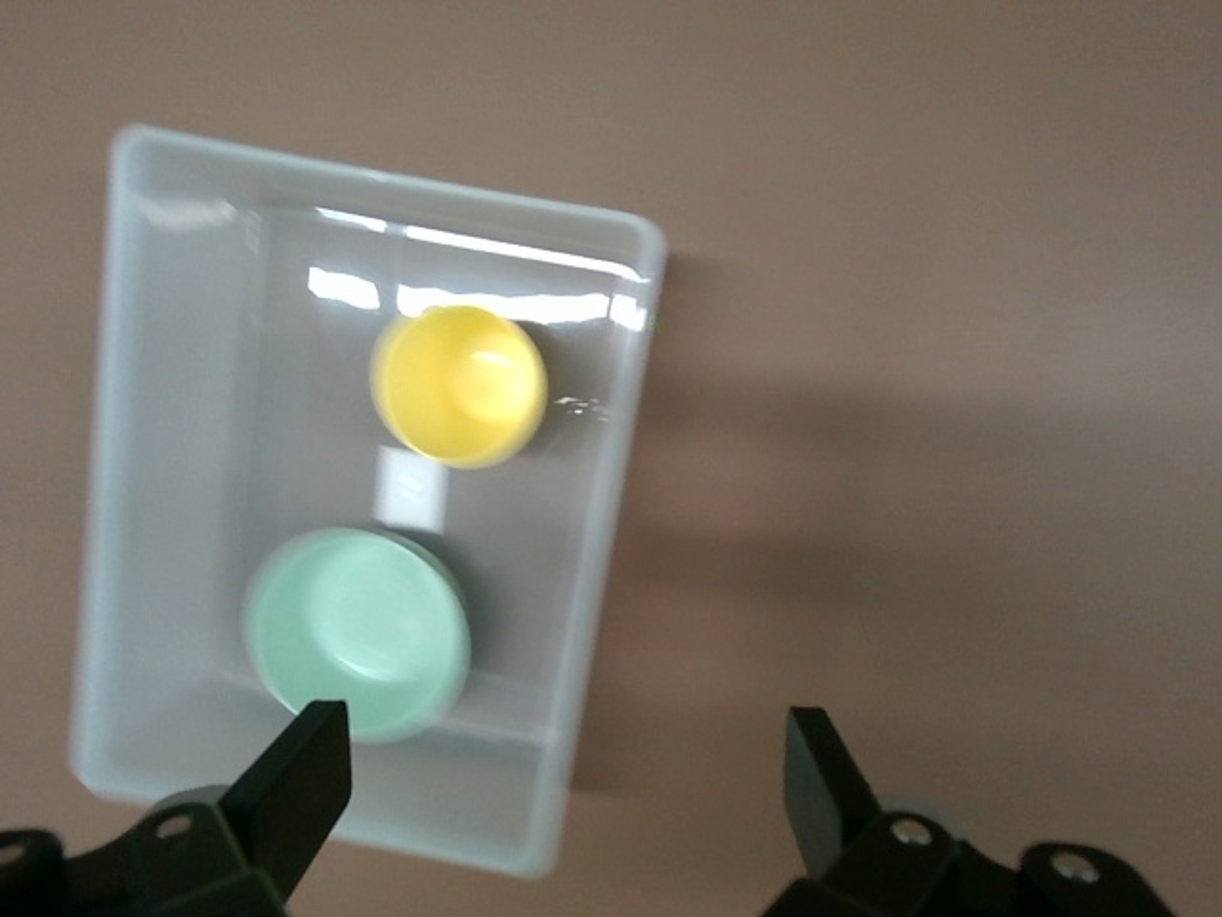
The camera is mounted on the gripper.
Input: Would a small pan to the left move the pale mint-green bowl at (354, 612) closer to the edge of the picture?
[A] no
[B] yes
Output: [A]
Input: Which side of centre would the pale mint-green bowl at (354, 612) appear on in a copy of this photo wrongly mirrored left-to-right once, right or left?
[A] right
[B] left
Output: [A]
